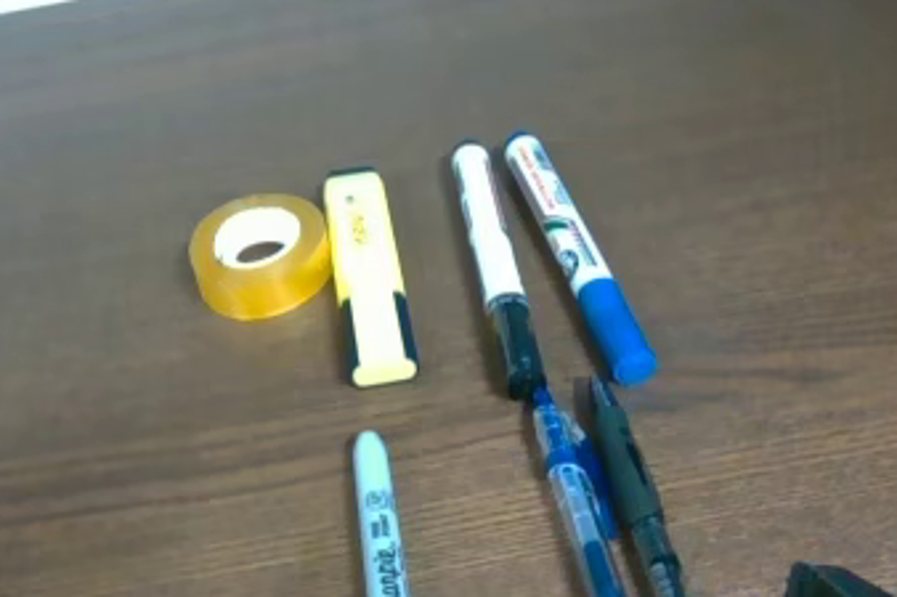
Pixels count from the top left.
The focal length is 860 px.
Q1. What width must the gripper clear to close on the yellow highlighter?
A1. about 2.5 centimetres

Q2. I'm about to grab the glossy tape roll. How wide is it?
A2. about 5.3 centimetres

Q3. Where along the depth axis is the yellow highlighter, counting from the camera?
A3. about 35.0 centimetres

